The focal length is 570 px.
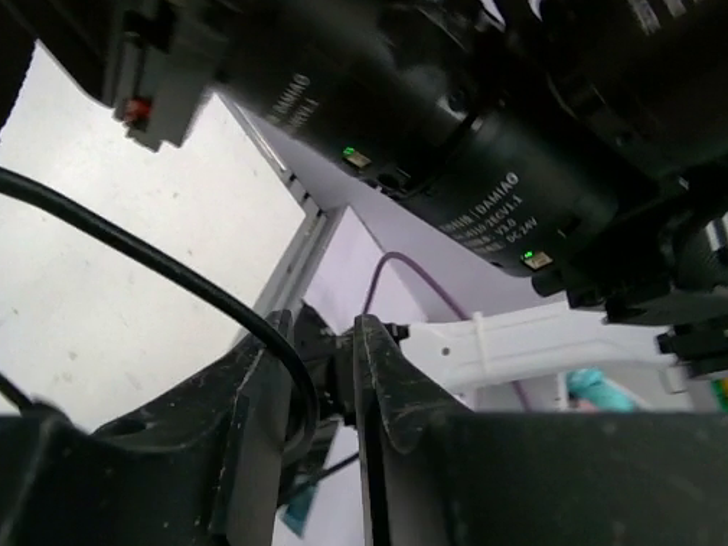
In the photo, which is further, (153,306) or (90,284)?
(153,306)

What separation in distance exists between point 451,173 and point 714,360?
307 mm

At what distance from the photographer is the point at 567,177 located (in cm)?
14.6

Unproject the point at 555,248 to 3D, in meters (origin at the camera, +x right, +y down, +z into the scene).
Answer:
(0.054, -0.007, 0.161)

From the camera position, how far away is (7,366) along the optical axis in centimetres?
35.0

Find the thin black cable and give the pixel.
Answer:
(110, 235)

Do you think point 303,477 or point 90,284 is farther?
point 303,477

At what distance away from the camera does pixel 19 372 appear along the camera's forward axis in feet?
1.164

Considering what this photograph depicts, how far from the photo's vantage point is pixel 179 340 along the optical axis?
0.469 metres

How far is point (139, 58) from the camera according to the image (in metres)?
0.131

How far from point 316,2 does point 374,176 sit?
4.8 cm

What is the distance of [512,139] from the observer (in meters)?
0.139

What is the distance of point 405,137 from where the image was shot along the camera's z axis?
141 millimetres

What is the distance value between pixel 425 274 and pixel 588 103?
677mm

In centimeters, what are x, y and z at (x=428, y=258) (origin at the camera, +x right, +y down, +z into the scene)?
(9.0, -2.0, 79.5)

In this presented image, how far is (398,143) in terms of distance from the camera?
0.143 meters

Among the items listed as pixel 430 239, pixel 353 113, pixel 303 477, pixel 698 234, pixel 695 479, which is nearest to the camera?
pixel 695 479

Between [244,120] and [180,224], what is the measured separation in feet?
0.651
